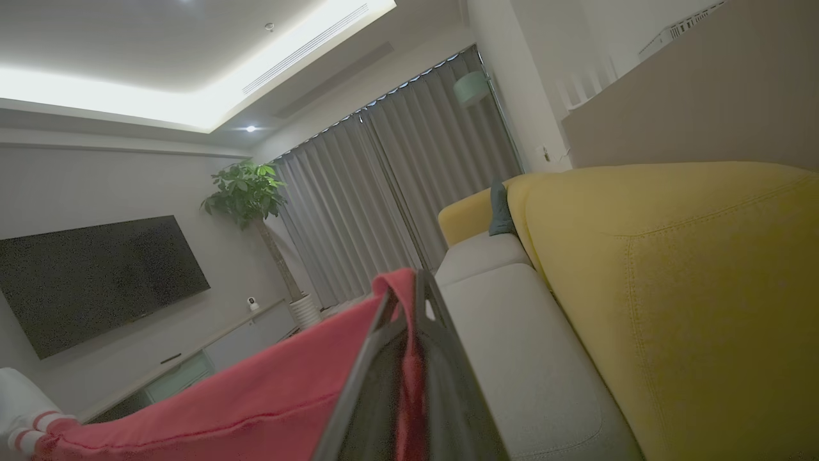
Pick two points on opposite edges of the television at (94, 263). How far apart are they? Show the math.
Real size ≈ 73.0 cm
Edges: (80, 228), (120, 325)
Size in pixels = √((120 − 80)² + (325 − 228)²) = 105 px
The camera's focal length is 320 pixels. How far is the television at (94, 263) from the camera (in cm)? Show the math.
Depth = focal length × real size / size in pixels = 320 × 73.0 / 105 = 222.5 cm
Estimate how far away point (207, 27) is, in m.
2.328
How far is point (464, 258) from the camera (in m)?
2.047
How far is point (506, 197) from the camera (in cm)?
221.1
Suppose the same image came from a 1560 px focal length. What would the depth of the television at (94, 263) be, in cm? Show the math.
Depth = focal length × real size / size in pixels = 1560 × 73.0 / 105 = 1084.6 cm
